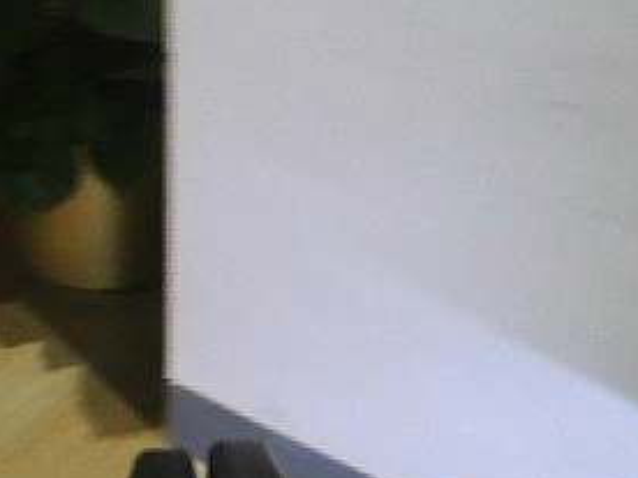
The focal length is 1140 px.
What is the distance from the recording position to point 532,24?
1040mm

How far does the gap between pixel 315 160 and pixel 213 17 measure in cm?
18.7

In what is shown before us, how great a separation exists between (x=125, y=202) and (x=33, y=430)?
378mm

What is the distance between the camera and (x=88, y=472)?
1504mm

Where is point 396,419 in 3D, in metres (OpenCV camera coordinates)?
(0.088, 0.208, 1.338)

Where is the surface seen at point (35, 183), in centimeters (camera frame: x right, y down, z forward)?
(-40.6, -8.0, 161.7)

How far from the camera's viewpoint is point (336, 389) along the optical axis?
1369 mm

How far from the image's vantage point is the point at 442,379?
1.274m

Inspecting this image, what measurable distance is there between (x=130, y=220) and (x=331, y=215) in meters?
0.590

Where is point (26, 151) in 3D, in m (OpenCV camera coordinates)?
(-0.416, -0.125, 1.601)

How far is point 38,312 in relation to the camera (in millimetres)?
1810

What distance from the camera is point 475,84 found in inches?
43.13

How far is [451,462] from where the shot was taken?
1324 mm

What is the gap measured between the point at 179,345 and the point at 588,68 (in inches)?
26.54

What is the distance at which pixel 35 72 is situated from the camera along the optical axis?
1.565 m

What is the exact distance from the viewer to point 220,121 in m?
1.274
